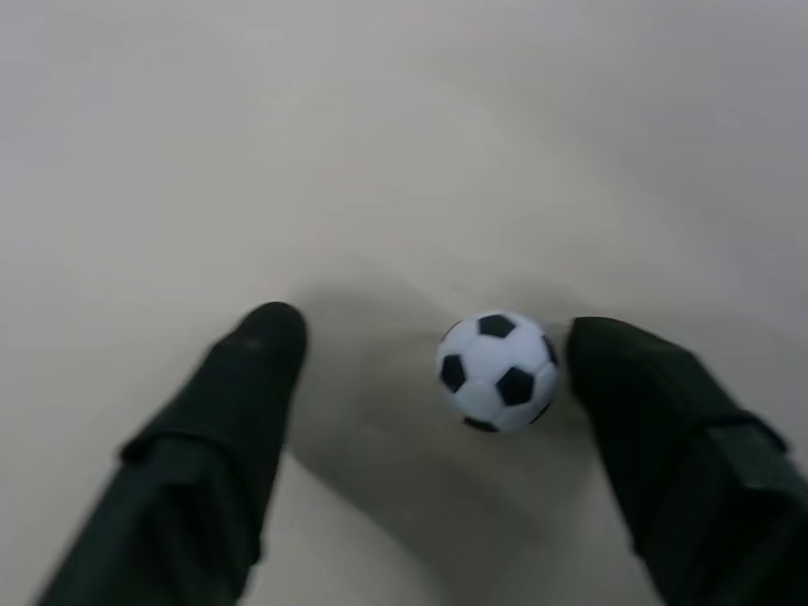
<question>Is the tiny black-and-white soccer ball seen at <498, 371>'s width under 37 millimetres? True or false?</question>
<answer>true</answer>
